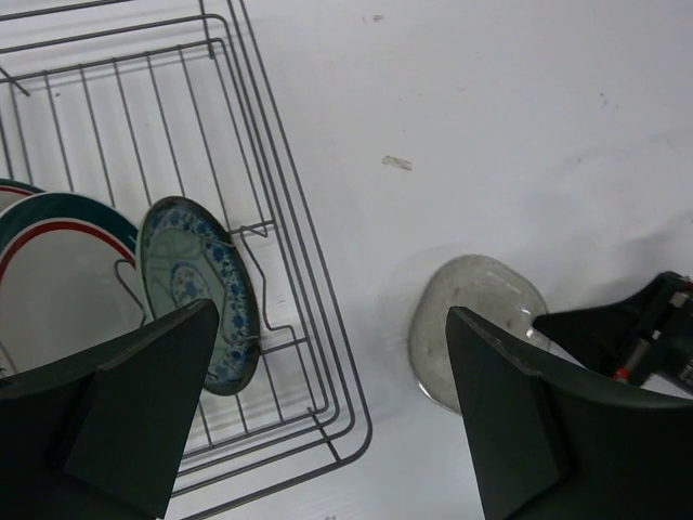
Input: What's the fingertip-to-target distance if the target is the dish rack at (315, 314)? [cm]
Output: 25
